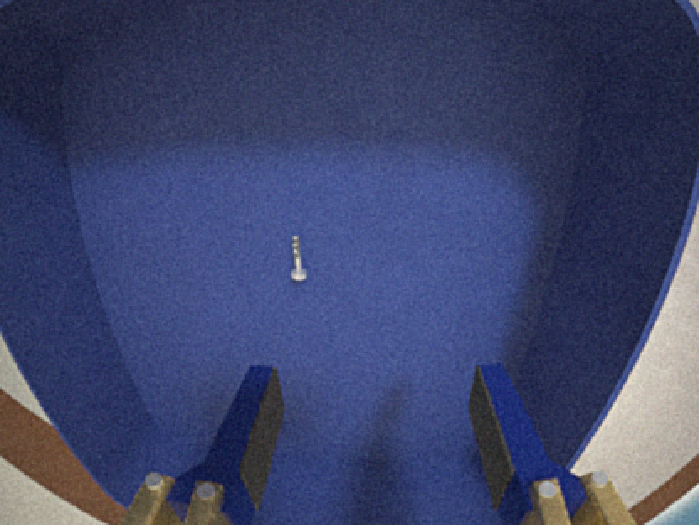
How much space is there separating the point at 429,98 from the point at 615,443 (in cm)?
33.1

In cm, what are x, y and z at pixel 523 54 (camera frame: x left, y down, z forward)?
(-7.2, -8.9, 12.9)

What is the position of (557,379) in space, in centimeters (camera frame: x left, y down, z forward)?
(-10.2, 5.8, 15.7)

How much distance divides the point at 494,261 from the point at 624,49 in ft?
0.378

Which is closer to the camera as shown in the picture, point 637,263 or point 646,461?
point 637,263

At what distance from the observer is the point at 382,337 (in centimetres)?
19.6

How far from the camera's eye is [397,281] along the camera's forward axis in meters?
0.181

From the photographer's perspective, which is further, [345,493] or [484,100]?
[345,493]

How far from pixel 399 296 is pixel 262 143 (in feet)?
0.323

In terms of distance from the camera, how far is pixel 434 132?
148 millimetres

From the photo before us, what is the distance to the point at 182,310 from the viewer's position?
7.74 inches

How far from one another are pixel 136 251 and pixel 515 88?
0.204 meters

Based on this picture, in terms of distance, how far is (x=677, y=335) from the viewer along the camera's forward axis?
192 millimetres

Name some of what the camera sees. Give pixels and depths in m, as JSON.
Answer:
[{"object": "bolt", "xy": [298, 261], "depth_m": 0.173}, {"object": "bin", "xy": [399, 179], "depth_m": 0.158}]

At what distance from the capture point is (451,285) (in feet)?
0.590

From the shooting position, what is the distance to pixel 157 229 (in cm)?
17.5

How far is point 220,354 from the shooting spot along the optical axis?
20.9 cm

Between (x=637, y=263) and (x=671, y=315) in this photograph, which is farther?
(x=671, y=315)
